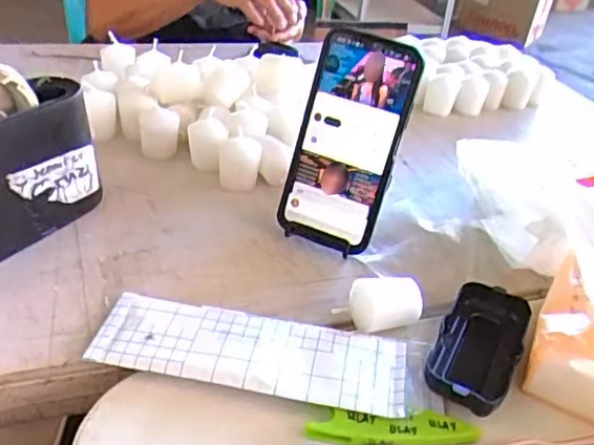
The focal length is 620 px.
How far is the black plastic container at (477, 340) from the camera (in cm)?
42.4
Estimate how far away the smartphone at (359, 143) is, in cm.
48.8
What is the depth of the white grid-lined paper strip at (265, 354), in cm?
40.7
